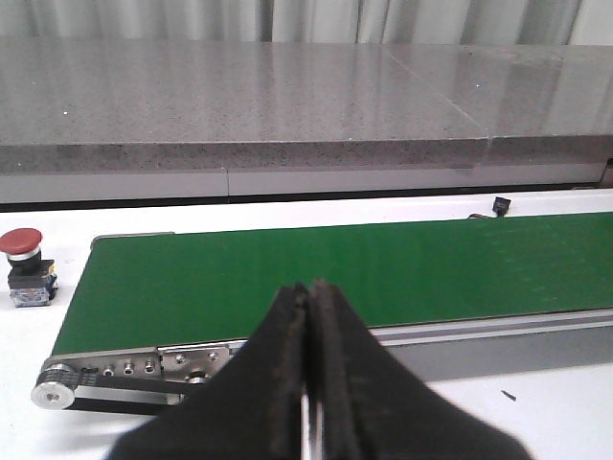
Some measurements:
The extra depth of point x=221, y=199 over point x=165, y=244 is 21.5 cm.
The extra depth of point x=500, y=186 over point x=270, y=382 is 66.5 cm.
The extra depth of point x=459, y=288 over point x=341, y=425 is 35.3 cm.
